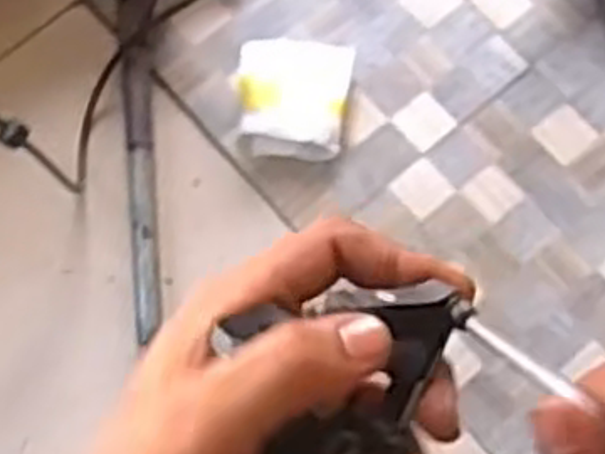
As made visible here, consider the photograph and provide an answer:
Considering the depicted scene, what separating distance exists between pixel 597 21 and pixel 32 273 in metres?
0.837

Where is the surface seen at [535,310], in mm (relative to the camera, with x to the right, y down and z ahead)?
(297, 106, 1466)

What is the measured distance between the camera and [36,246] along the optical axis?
1.541m

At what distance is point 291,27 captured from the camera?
159.0 centimetres

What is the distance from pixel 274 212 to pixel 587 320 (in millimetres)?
424

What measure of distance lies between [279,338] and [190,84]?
1283 mm

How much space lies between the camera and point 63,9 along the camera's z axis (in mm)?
1649

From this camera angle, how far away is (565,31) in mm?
1580

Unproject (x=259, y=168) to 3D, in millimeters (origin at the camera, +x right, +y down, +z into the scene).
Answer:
(-57, -77, 1537)

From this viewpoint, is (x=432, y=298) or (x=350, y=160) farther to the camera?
(x=350, y=160)

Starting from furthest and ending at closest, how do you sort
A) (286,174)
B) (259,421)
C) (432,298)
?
1. (286,174)
2. (432,298)
3. (259,421)

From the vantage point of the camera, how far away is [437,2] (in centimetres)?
160.4

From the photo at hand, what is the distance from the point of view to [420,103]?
1.562 metres

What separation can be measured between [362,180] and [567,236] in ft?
0.906

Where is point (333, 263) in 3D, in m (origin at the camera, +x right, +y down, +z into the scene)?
(0.010, 0.012, 0.379)

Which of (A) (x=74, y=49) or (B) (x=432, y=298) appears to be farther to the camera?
(A) (x=74, y=49)

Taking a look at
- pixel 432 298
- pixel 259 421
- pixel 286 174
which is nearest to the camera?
pixel 259 421

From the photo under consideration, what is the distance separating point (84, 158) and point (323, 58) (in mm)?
347

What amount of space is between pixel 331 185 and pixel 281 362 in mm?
1210

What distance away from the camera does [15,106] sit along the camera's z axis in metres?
1.652

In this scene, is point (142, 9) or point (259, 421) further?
point (142, 9)

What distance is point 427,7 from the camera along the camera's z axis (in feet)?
5.256

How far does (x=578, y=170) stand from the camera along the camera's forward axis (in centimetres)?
151.3
